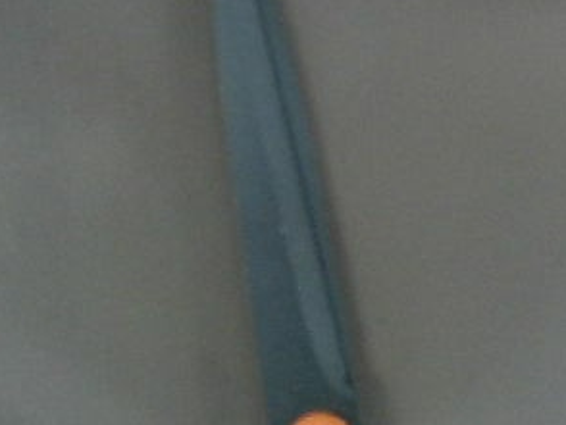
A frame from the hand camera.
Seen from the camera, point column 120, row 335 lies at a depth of 13.9 cm.
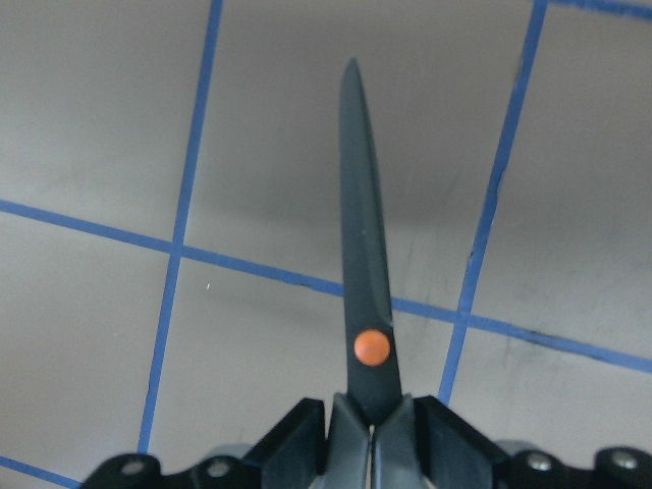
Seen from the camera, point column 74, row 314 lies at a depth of 41.8 cm.
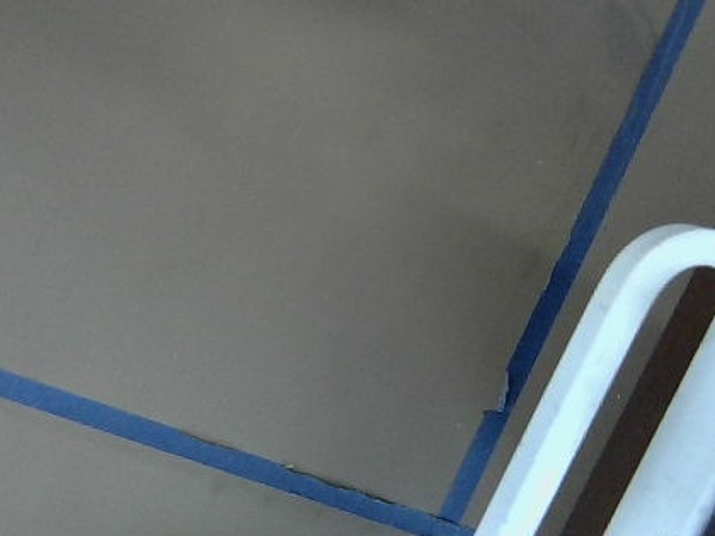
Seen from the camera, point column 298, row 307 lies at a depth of 29.3 cm.
